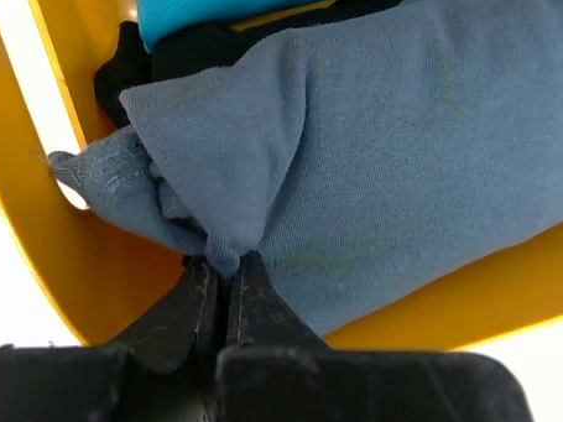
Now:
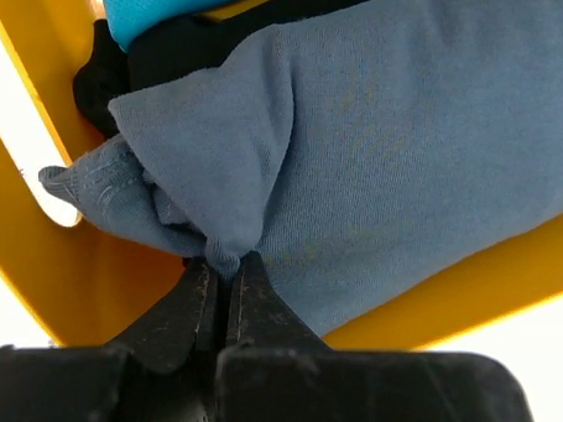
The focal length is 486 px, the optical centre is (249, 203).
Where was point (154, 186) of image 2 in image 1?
moved
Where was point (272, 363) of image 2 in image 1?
on the gripper
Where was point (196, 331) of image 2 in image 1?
on the gripper
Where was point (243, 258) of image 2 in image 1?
on the gripper
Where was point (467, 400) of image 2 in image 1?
on the gripper
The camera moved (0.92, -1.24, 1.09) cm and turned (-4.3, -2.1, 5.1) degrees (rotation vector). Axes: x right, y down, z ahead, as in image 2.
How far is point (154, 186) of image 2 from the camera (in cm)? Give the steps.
In image 1: it moved, so can't triangulate
Depth ≈ 13.3 cm
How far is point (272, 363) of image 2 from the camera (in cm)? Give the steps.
In image 1: it moves with the camera, so can't triangulate
Depth ≈ 3.3 cm
